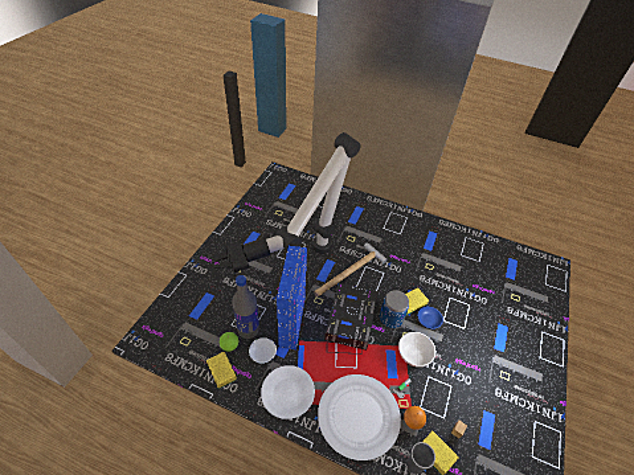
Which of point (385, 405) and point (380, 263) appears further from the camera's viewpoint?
point (380, 263)

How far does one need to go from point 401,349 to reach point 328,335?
25.6 cm

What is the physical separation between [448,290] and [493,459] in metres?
0.601

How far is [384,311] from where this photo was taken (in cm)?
144.1

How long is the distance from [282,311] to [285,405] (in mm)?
305

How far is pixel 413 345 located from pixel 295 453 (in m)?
0.854

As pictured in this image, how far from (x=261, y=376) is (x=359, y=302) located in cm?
42.2

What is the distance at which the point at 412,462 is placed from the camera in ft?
3.651

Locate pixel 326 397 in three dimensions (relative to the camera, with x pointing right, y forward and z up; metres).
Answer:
(0.030, 1.292, -0.513)

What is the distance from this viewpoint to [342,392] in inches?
51.61

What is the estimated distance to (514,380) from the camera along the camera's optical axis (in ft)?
4.503

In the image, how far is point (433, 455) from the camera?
1.111 meters

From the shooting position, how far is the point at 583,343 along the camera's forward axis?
229.3 centimetres

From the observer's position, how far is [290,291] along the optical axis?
3.945 feet

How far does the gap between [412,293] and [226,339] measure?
698 millimetres

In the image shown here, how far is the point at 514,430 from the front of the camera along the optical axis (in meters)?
1.264

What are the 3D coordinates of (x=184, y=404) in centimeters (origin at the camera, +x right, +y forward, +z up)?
(-63.4, 198.3, -81.3)

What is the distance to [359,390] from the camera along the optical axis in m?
1.319

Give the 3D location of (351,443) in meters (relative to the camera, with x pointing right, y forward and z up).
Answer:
(0.103, 1.210, -0.618)
